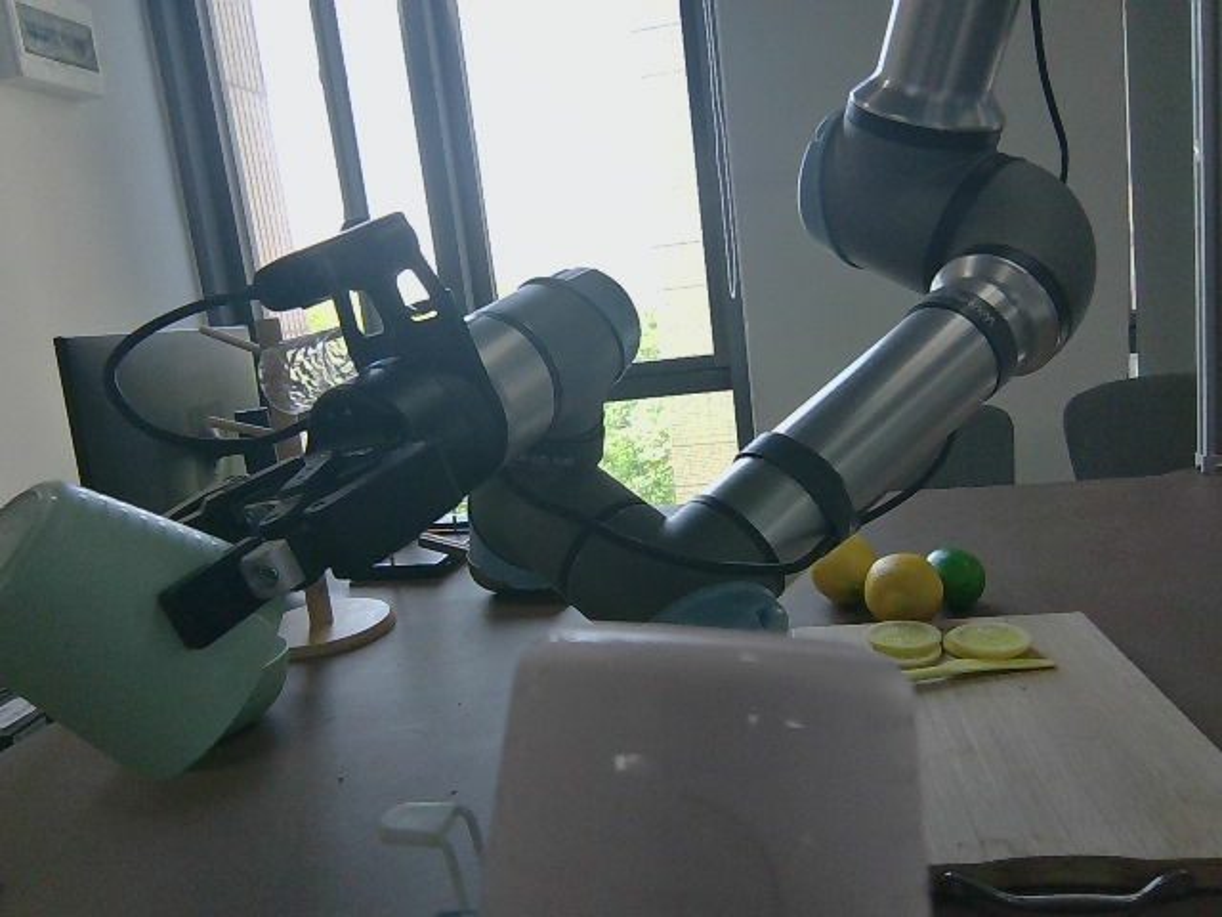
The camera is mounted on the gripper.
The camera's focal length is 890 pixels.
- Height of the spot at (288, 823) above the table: 0 mm
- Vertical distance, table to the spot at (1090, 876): 16 mm
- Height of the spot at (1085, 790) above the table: 16 mm
